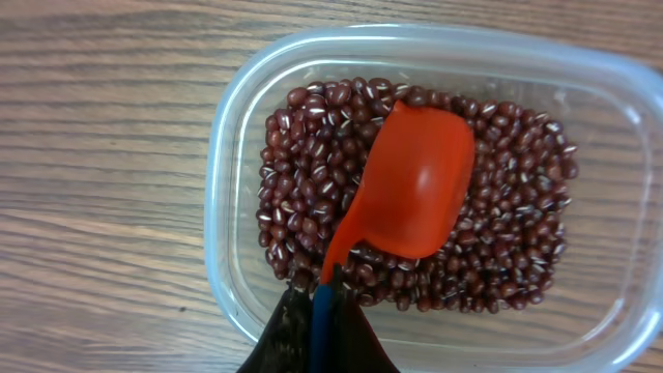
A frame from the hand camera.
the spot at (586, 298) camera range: 19 cm
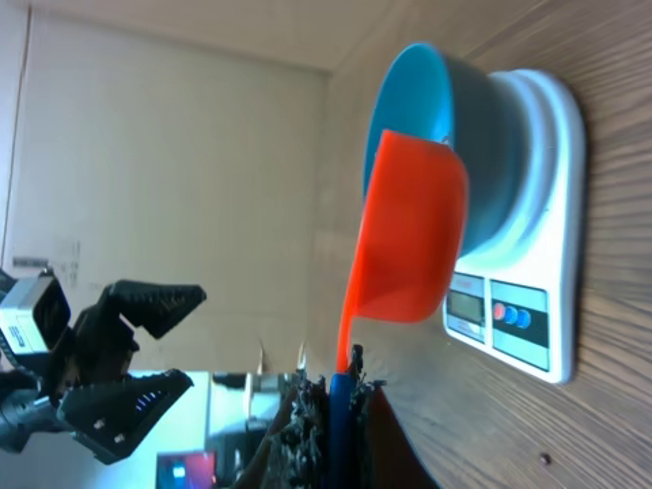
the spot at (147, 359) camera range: 107 cm
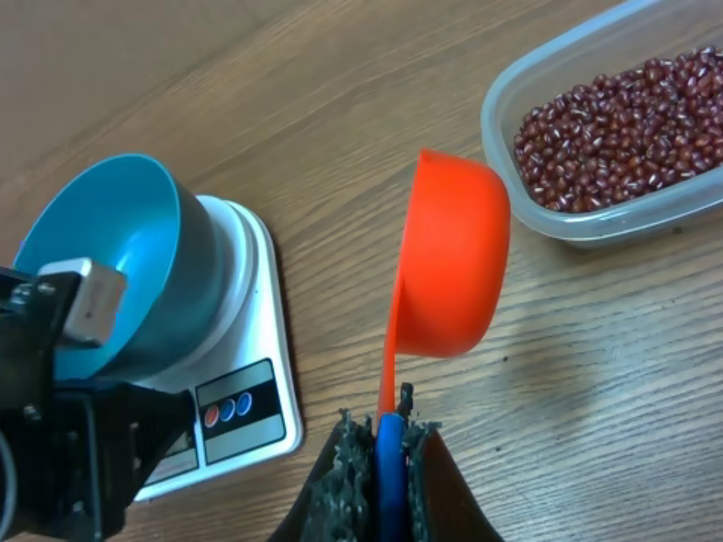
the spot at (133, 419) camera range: 25 cm
